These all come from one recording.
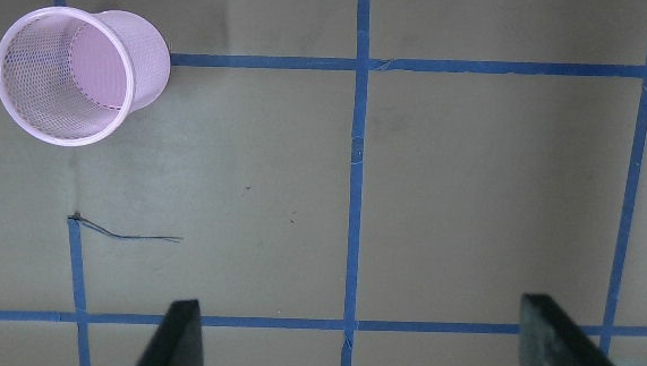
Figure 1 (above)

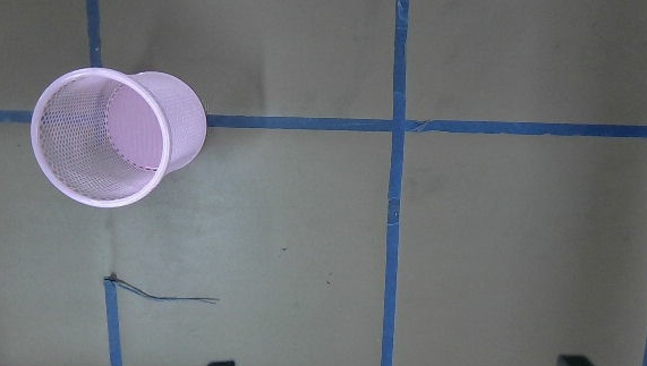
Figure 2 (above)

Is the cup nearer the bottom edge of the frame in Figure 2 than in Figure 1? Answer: yes
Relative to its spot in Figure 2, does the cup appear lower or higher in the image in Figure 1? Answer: higher
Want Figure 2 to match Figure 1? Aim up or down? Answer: down
